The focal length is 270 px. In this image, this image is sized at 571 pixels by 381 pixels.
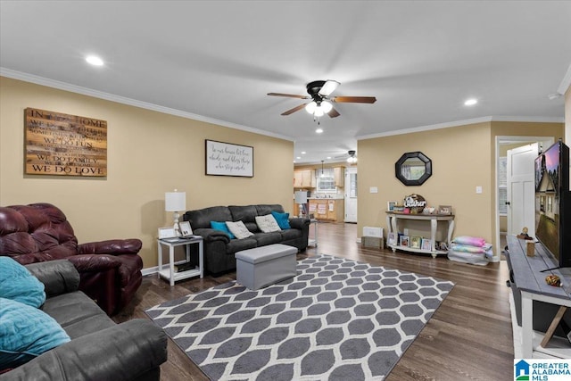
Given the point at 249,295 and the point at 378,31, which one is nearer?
the point at 378,31

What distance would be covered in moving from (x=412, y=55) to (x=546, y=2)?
0.88 metres

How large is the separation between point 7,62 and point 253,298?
341 centimetres

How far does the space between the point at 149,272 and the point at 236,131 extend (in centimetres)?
280

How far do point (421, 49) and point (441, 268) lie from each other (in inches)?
127

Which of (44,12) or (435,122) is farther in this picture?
(435,122)

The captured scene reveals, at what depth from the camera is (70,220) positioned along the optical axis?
10.4 feet

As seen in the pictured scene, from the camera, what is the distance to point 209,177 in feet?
15.2

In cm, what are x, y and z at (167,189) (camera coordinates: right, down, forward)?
(-180, -1, 405)

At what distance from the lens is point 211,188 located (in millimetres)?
4656

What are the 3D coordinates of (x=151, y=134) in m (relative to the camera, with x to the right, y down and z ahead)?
(-1.96, -0.82, 3.88)

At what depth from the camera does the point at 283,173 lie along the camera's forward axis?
19.9 ft

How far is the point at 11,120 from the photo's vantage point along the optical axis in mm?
2793

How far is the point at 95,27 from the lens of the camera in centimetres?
205

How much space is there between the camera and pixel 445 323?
2.39m

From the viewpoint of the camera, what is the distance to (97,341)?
98 cm

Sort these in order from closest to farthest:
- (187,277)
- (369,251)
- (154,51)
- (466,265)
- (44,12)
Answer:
(44,12)
(154,51)
(187,277)
(466,265)
(369,251)

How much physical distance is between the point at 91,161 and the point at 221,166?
1952 millimetres

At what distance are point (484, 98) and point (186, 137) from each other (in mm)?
4360

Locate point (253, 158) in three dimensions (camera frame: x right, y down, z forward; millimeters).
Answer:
(-641, -650, 5375)

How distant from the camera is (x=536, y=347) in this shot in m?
1.71

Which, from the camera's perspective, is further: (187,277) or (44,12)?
(187,277)

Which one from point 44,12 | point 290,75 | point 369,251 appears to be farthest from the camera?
point 369,251
